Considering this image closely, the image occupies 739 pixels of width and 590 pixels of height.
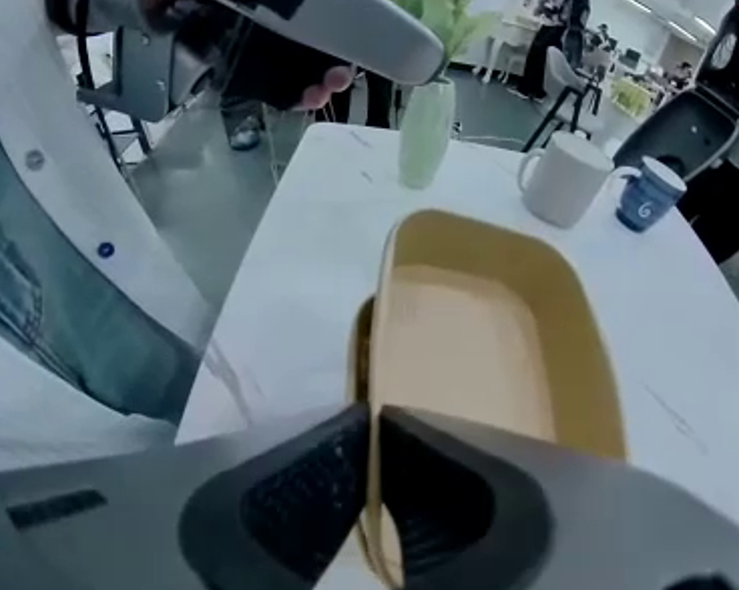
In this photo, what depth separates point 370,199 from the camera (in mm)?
328

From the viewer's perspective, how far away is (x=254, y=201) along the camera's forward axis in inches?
58.71

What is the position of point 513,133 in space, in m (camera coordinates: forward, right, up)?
(2.214, 1.245, 1.380)

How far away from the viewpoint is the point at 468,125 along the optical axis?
86.50 inches

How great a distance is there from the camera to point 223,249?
1311 mm

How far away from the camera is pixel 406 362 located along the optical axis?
15.2 cm

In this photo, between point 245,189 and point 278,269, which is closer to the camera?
point 278,269

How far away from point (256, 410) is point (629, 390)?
309 millimetres

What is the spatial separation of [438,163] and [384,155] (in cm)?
9.5

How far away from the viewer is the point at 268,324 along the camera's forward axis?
233 millimetres

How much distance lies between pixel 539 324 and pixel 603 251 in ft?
0.851

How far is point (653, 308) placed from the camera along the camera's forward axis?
271 millimetres

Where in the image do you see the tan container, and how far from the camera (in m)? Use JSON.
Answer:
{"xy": [482, 332], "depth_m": 0.159}

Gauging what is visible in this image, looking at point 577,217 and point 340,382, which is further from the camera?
point 577,217

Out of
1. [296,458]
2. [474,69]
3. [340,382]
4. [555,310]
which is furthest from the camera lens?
[474,69]

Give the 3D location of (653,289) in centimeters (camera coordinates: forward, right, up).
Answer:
(28.7, 34.9, -0.4)

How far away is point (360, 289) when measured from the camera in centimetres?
25.9

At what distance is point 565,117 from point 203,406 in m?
2.149
